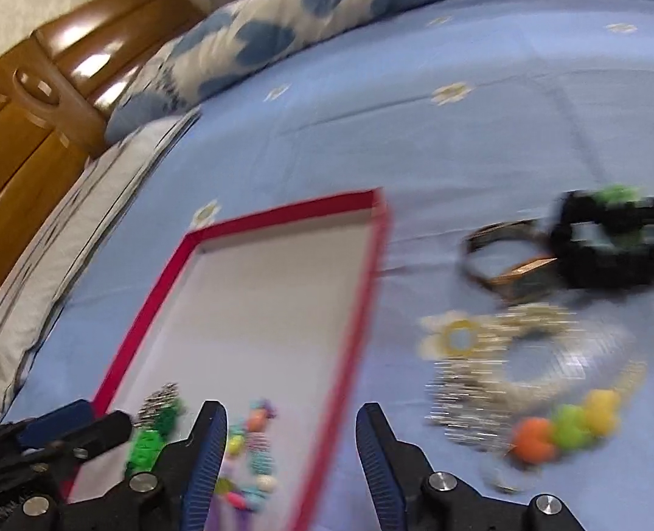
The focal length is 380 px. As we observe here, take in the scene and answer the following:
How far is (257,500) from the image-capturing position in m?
0.170

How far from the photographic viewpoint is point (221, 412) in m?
0.111

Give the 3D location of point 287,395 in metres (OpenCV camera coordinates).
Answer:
(-0.023, 0.078, 0.215)

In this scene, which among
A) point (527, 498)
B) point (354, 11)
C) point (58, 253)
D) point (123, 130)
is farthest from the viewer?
point (123, 130)

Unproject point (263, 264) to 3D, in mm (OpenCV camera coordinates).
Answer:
(-54, -1, 317)

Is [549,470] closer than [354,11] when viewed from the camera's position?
Yes

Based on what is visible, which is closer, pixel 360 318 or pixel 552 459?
pixel 552 459

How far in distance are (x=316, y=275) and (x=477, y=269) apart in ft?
0.385

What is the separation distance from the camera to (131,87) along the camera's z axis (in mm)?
866

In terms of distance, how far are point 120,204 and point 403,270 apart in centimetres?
57.7

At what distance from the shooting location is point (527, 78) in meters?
0.329

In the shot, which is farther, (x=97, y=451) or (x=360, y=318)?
(x=360, y=318)

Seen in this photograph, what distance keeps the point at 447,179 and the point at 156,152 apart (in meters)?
0.627

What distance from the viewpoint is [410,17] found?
616mm

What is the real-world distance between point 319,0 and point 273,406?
80.4 centimetres

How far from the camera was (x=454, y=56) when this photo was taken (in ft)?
1.399

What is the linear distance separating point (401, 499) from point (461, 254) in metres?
0.187

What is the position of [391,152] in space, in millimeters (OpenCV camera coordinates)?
(62, -108, 342)

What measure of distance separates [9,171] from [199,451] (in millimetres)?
1070

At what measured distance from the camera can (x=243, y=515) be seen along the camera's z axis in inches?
6.46

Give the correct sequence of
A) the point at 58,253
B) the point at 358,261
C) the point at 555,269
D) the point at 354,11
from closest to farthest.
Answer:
the point at 555,269 → the point at 358,261 → the point at 58,253 → the point at 354,11

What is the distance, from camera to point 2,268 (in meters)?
0.679

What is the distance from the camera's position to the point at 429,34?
0.519 metres
